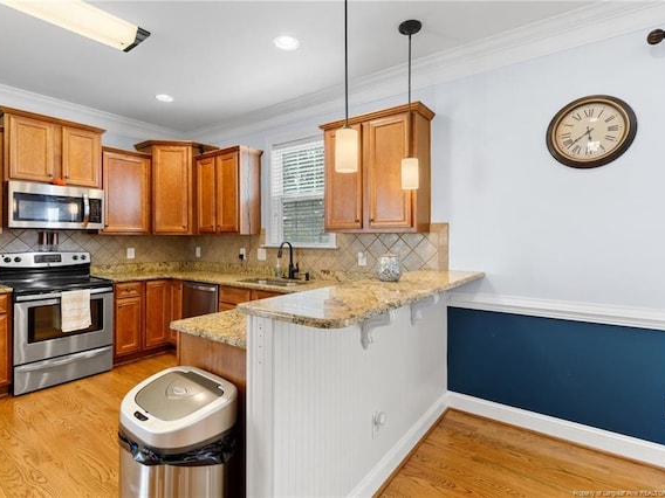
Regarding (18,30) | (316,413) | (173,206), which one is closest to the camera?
(316,413)

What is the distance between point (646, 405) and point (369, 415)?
171 centimetres

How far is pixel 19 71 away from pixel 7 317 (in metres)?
2.08

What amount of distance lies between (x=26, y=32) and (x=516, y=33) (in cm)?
337

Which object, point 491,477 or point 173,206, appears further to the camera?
point 173,206

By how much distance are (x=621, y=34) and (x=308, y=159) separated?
2.57 metres

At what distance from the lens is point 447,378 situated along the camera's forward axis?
9.52 feet

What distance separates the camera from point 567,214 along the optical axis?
7.97 ft

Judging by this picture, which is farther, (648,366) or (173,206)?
(173,206)

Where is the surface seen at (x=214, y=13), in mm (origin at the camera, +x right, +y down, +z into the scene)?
(-743, -1487, 2276)

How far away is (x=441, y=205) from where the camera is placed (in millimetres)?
2935

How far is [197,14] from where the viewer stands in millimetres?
2284

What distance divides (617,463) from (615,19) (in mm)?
2689

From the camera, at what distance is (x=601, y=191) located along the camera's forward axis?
7.61 feet

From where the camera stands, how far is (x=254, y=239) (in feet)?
14.0

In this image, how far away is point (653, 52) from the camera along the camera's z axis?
2.19m

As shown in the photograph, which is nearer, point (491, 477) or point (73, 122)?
point (491, 477)

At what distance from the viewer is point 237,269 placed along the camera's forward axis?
4412 mm

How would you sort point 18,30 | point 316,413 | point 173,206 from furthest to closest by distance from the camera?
point 173,206 > point 18,30 > point 316,413

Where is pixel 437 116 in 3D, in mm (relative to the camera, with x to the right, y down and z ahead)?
(838, -1065, 2938)

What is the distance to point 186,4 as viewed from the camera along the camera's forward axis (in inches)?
86.0

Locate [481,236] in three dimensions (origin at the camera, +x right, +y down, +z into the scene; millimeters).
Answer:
(1116, -92, 2753)

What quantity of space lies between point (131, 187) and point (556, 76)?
4145mm
